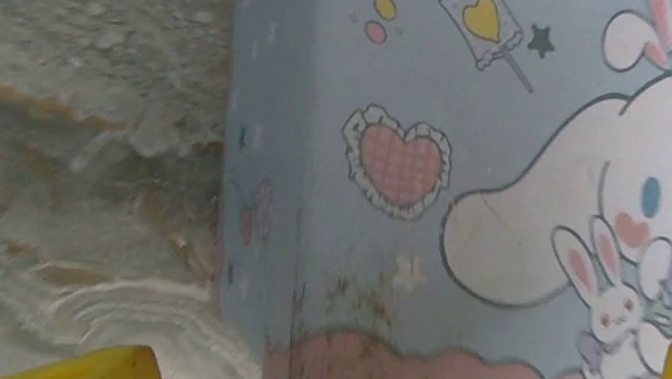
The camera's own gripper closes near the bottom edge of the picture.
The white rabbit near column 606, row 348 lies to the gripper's right.
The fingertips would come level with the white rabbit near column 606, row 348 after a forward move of 0.7 inches.
